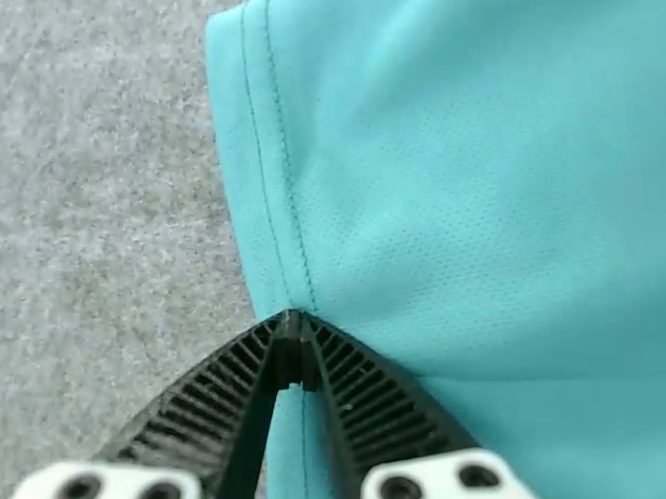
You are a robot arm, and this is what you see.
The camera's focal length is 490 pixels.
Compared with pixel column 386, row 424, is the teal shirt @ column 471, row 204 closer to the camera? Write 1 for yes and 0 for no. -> 0
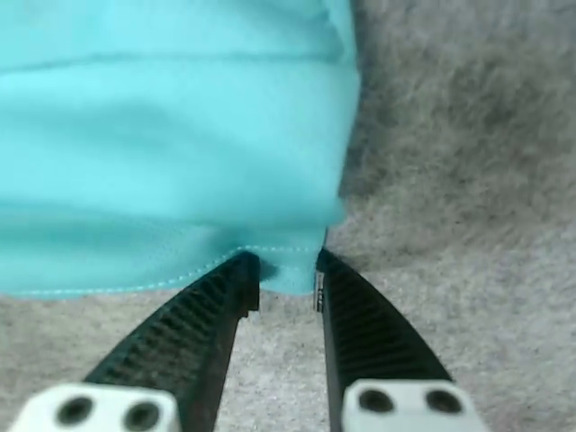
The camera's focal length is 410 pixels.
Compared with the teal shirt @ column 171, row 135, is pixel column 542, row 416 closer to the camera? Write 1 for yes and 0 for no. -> 0
